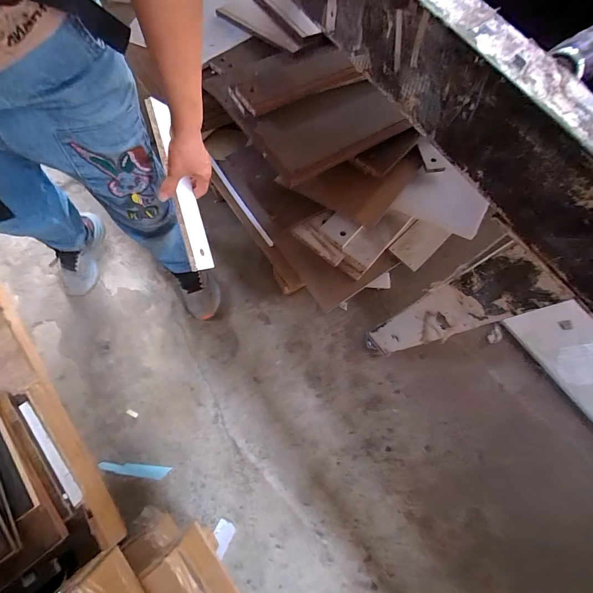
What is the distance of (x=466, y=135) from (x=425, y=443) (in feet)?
2.797

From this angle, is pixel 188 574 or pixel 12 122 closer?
pixel 12 122

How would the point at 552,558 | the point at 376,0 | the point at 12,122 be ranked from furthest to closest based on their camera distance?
the point at 552,558
the point at 12,122
the point at 376,0

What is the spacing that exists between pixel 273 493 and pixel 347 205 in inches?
31.70

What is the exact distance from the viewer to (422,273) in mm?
1081

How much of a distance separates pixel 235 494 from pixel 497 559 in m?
0.700

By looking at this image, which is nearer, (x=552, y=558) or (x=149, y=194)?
(x=149, y=194)

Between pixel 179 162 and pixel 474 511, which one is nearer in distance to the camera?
pixel 179 162

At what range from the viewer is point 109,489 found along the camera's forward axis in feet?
2.908

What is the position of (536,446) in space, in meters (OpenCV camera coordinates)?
(0.659, 0.414, 0.869)

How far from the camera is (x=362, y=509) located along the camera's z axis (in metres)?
0.861

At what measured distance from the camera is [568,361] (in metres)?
0.927

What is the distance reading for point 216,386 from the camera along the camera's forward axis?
3.212 feet

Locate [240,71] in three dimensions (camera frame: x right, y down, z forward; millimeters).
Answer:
(-146, -587, 826)

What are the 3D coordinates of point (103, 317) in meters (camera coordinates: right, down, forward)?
(-0.639, 0.071, 1.048)

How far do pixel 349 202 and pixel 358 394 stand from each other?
22.30 inches

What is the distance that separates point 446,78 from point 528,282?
0.725 feet

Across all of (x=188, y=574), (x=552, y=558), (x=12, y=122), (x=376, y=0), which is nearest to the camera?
(x=376, y=0)

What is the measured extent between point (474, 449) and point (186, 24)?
3.662 ft

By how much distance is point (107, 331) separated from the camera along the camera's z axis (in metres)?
1.034

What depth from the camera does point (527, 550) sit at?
809 millimetres

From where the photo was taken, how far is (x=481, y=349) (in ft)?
3.434

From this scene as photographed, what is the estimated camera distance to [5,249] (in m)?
1.115
